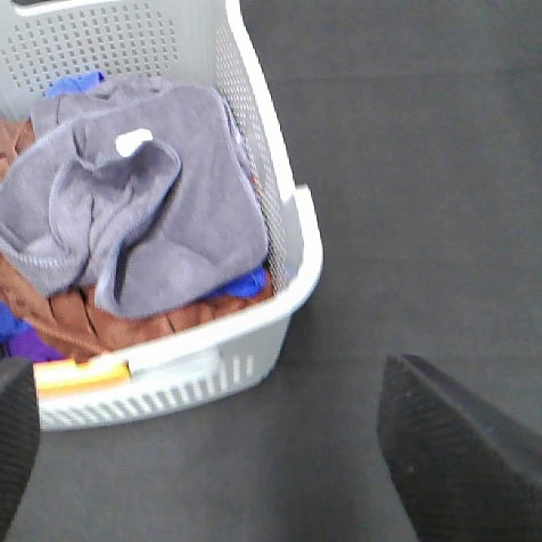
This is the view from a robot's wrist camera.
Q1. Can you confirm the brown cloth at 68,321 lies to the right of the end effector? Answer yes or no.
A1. No

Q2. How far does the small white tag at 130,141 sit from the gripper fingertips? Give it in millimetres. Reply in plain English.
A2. The small white tag at 130,141 sits 356 mm from the gripper's fingertips.

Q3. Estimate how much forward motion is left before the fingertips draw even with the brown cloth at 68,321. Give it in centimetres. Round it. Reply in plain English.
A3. Only counting the approach direction, the brown cloth at 68,321 is forward of the fingertip plane by 29 cm.

